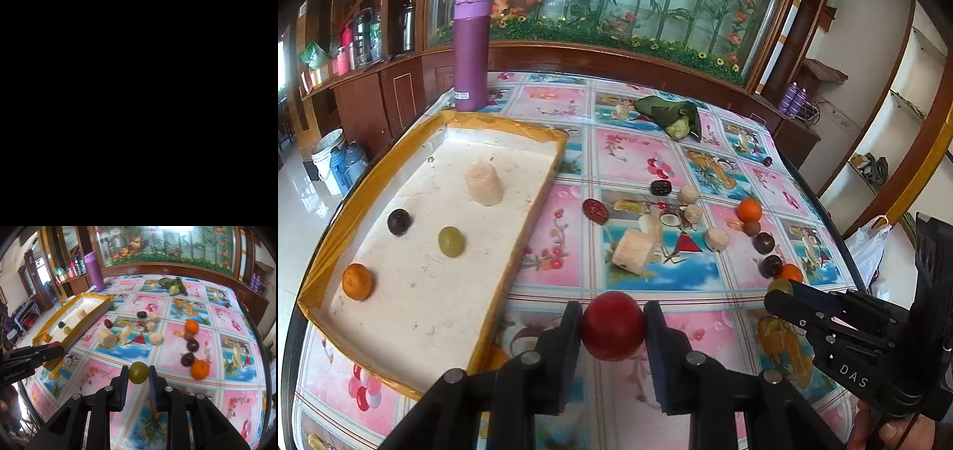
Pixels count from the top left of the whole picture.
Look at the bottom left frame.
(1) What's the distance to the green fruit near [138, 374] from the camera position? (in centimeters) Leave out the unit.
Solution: 11.2
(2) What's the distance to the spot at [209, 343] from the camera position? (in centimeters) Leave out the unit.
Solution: 20.4
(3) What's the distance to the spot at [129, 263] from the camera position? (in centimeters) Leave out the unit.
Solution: 105.8
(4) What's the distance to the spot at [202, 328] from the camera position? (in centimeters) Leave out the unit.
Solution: 23.4
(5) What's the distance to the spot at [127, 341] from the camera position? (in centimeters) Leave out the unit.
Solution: 23.8
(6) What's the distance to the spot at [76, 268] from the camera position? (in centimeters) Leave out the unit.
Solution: 125.4
